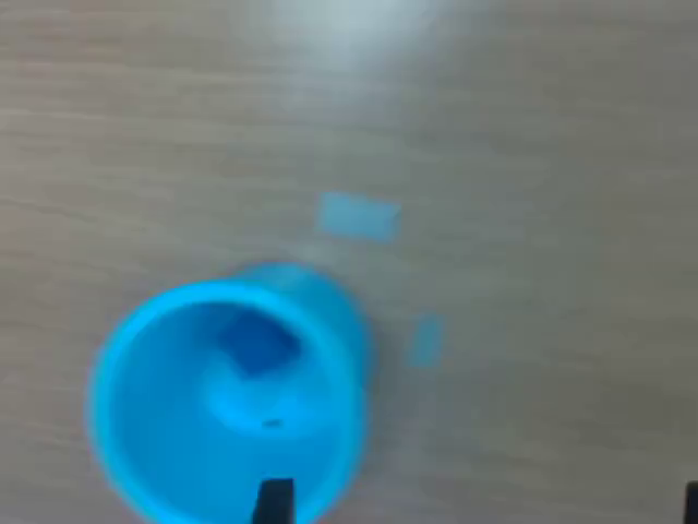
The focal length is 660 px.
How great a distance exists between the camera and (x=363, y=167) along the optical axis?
28.5 cm

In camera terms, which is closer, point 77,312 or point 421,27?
point 421,27

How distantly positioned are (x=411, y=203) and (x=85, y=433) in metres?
0.20

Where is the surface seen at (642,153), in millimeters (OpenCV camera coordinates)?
(116, -43, 264)

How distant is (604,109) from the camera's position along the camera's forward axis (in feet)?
0.86

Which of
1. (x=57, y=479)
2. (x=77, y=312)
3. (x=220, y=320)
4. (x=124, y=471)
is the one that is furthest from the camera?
(x=57, y=479)

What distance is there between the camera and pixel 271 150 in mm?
290

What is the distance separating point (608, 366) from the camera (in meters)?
0.28

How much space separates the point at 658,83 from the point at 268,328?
0.18m

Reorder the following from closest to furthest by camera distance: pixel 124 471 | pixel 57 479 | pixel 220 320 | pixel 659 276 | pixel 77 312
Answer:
1. pixel 124 471
2. pixel 659 276
3. pixel 220 320
4. pixel 77 312
5. pixel 57 479

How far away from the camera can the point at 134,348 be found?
24.6cm

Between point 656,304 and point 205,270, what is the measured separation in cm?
19.5

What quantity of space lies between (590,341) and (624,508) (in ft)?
0.26

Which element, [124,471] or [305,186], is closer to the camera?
[124,471]

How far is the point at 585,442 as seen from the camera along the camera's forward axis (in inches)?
11.55

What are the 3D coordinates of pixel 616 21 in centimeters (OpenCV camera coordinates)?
(10.2, -9.2, 25.5)

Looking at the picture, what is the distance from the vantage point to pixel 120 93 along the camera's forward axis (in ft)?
0.97

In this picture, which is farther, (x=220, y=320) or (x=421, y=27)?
(x=220, y=320)

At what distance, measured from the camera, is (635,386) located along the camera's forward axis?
0.28 meters

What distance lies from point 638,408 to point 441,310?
9.2 centimetres

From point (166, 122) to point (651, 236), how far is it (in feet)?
0.69

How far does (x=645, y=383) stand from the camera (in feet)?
0.93

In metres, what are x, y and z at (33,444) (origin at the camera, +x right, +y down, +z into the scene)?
(-0.162, 0.093, 0.346)
